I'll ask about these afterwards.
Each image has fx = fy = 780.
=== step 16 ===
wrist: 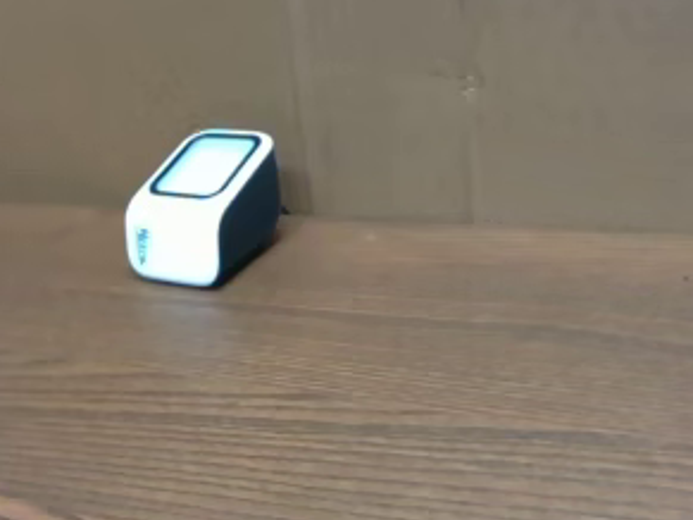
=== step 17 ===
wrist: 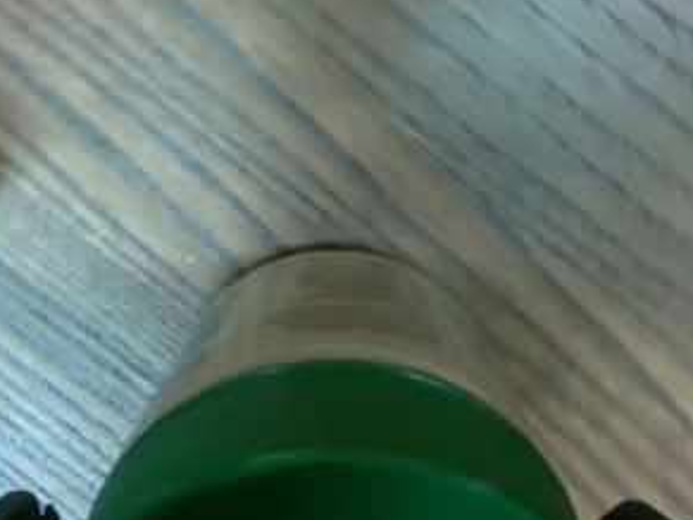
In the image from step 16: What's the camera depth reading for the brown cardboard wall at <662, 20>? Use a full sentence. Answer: Relative to the camera, the brown cardboard wall at <662, 20> sits at a depth of 53.4 cm.
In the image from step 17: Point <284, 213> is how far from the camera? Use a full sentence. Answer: Along the camera's viewing axis, point <284, 213> is 15.5 cm out.
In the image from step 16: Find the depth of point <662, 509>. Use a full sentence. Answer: Point <662, 509> is at a depth of 34.4 cm.
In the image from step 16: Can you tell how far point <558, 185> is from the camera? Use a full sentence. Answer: The estimated depth of point <558, 185> from the camera is 61.3 cm.
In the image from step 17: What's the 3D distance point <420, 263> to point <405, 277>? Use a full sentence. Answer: As the crow flies, point <420, 263> to point <405, 277> is 0.5 cm.
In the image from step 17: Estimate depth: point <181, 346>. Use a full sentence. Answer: Point <181, 346> lies at roughly 16.1 cm from the camera.
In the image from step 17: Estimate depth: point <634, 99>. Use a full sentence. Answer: In camera coordinates, point <634, 99> has a depth of 14.9 cm.
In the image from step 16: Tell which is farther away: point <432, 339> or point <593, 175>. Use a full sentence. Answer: Given point <432, 339> and point <593, 175>, the farther one from the lens is point <593, 175>.
